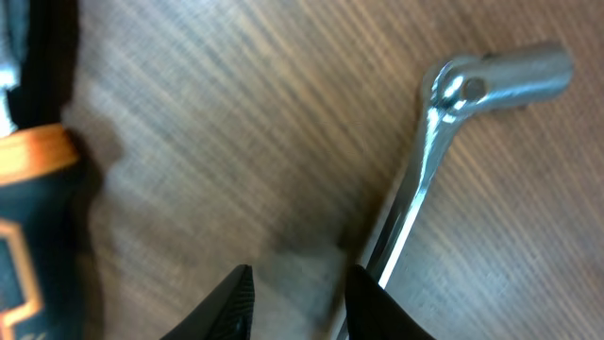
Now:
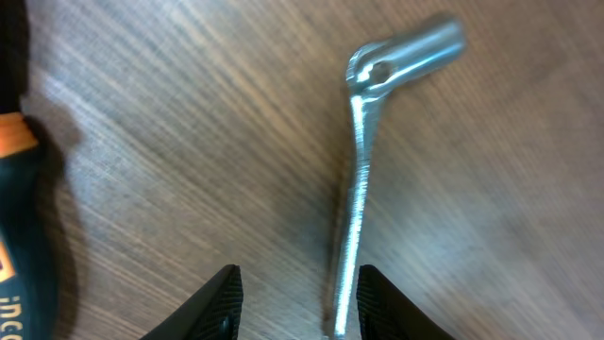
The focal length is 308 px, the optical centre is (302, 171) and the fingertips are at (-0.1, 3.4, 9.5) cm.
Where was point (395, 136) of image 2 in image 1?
[472, 163]
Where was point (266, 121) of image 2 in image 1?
[331, 142]
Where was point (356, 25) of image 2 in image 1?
[438, 38]
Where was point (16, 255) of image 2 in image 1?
[45, 284]
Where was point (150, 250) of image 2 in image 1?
[188, 284]
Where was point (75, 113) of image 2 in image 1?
[118, 128]
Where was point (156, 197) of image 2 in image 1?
[199, 226]
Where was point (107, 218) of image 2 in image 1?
[142, 247]
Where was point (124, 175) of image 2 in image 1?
[165, 199]
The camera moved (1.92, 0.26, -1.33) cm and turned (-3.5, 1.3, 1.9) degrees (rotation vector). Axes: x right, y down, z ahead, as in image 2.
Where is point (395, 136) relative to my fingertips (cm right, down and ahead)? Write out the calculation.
Match in image 1: (472, 163)
Lens distortion: small
With the camera's turn undone = (472, 163) rotated by (3.5, -1.3, -1.9) degrees = (463, 139)
Parallax in x = 463 - 395 = 68 px
Pixels from centre = 463 - 302 = 161 px
Depth = (focal length * move right - pixels from centre * move ahead) / parallax = (308 * 1.92 - 161 * (-1.33)) / 68 = (591.36 - (-214.13)) / 68 = 805.49 / 68 = 11.8 cm
Right of the camera = (x - centre x) * depth / focal length = (395 - 302) * 11.8 / 308 = 3.6 cm
Down from the camera = (y - centre y) * depth / focal length = (136 - 171) * 11.8 / 308 = -1.3 cm
Offset = (right, down, depth) - fingertips = (3.6, -1.3, 11.8) - (-0.1, 3.4, 9.5) = (3.7, -4.7, 2.3) cm
Would closing now pinch that exact spot? no
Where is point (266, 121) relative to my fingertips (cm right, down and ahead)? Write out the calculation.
Match in image 1: (331, 142)
Lens distortion: small
With the camera's turn undone = (331, 142) rotated by (3.5, -1.3, -1.9) degrees = (323, 122)
Parallax in x = 323 - 266 = 57 px
Pixels from centre = 323 - 302 = 21 px
Depth = (focal length * move right - pixels from centre * move ahead) / parallax = (308 * 1.92 - 21 * (-1.33)) / 57 = (591.36 - (-27.93)) / 57 = 619.29 / 57 = 10.9 cm
Right of the camera = (x - centre x) * depth / focal length = (266 - 302) * 10.9 / 308 = -1.3 cm
Down from the camera = (y - centre y) * depth / focal length = (121 - 171) * 10.9 / 308 = -1.8 cm
Offset = (right, down, depth) - fingertips = (-1.3, -1.8, 10.9) - (-0.1, 3.4, 9.5) = (-1.2, -5.2, 1.4) cm
Would closing now pinch that exact spot? no
